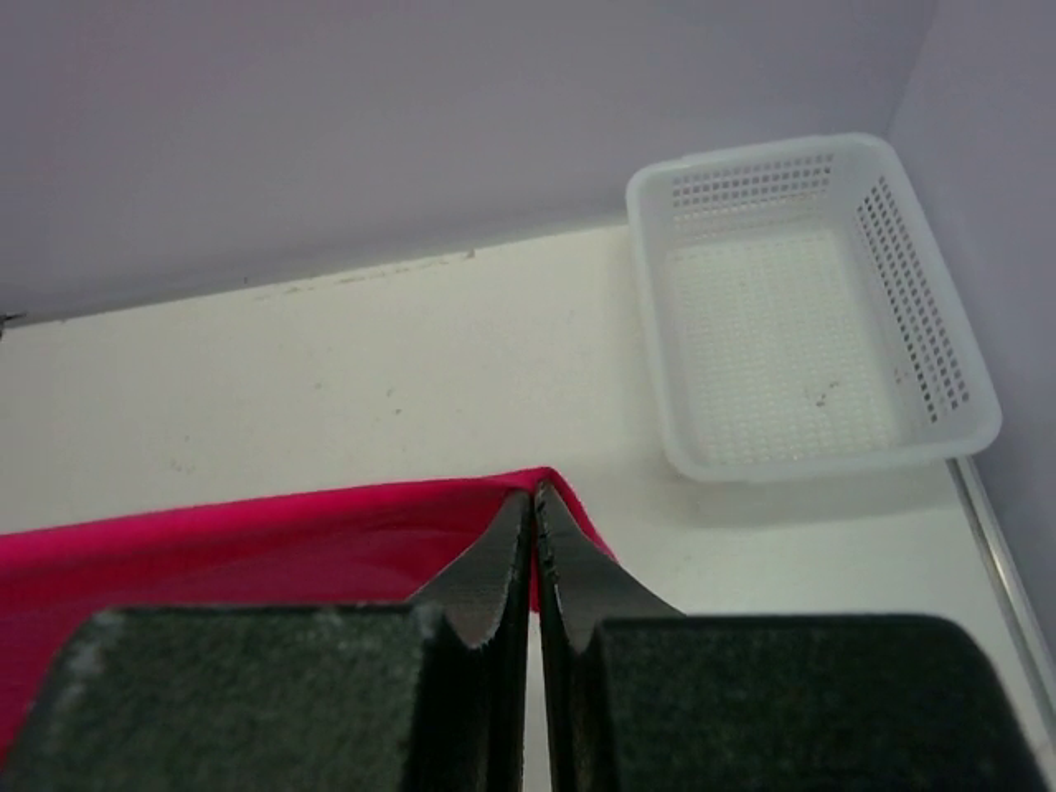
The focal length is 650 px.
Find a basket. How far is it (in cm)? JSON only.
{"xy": [812, 345], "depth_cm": 66.4}
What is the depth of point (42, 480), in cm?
75.5
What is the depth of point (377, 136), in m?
0.677
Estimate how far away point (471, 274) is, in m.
0.779
